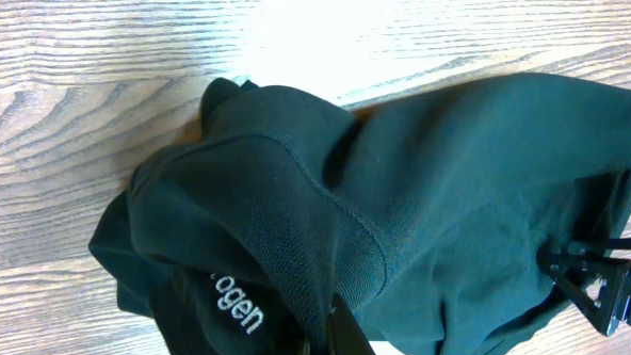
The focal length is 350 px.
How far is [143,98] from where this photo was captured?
247 millimetres

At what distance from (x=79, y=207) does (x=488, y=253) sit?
1.193 ft

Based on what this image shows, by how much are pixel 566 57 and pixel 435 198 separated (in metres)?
0.184

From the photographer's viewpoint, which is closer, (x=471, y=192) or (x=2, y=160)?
(x=2, y=160)

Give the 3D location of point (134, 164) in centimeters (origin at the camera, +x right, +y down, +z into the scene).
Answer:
(-13.3, -0.9, 25.6)

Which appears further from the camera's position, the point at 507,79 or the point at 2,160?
the point at 507,79

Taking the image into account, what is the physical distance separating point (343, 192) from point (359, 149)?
3.8 cm

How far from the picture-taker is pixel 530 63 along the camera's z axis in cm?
30.7

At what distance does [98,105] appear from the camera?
0.792ft

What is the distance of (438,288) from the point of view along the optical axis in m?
0.336

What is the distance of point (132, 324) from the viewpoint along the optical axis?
28.5 centimetres

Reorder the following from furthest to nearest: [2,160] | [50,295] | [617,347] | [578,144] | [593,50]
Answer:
[617,347] → [578,144] → [593,50] → [50,295] → [2,160]

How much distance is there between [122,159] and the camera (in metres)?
0.253

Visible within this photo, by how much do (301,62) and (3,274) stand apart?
0.884 feet

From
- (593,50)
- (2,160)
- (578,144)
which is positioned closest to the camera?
(2,160)

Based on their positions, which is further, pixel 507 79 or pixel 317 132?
pixel 507 79

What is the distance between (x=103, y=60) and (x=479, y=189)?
321 millimetres

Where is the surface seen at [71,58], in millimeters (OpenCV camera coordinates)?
(-161, -79, 231)

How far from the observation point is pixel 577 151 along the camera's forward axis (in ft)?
1.125

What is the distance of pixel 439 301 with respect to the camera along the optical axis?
0.339 m

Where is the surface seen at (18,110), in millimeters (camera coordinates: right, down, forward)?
(-197, -45, 232)

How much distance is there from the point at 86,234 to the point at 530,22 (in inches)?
15.81

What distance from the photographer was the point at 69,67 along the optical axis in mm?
232
